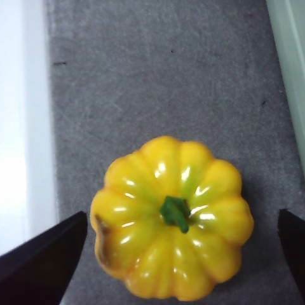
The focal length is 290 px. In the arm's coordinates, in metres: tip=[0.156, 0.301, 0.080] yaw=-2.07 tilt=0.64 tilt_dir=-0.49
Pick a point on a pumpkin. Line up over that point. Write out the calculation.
Pumpkin: at (172, 251)
Going straight down, the gripper lands at: (184, 220)
Gap right in the picture ≈ -0.004 m
Gap up in the picture ≈ -0.013 m
Picture right, in the arm's axes = (cos(yaw), sin(yaw)) = (cos(-2.07), sin(-2.07)) = (-0.479, -0.878)
Picture up, in the arm's axes = (-sin(yaw), cos(yaw)) = (0.878, -0.479)
Move = gap right × picture right + gap up × picture up = -0.004 × (-0.479, -0.878) + (-0.013) × (0.878, -0.479) = (-0.009, 0.010) m
New position = tip + move = (0.156, 0.301) + (-0.009, 0.010) = (0.147, 0.311) m
Distance to move = √((-0.009)² + 0.010²) = 0.013 m
Already lined up (within 0.02 m)? 0.013 < 0.02, so yes
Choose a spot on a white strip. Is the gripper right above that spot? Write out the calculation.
White strip: at (6, 159)
Going straight down, the gripper lands at: (184, 220)
Gap right in the picture ≈ -0.114 m
Gap up in the picture ≈ 0.038 m
Picture right, in the arm's axes = (cos(yaw), sin(yaw)) = (cos(-2.07), sin(-2.07)) = (-0.479, -0.878)
Picture up, in the arm's axes = (-sin(yaw), cos(yaw)) = (0.878, -0.479)
Move = gap right × picture right + gap up × picture up = -0.114 × (-0.479, -0.878) + 0.038 × (0.878, -0.479) = (0.088, 0.082) m
New position = tip + move = (0.156, 0.301) + (0.088, 0.082) = (0.244, 0.383) m
Distance to move = √(0.088² + 0.082²) = 0.120 m
Lined up (within 0.02 m)? 0.120 ≥ 0.02, so no
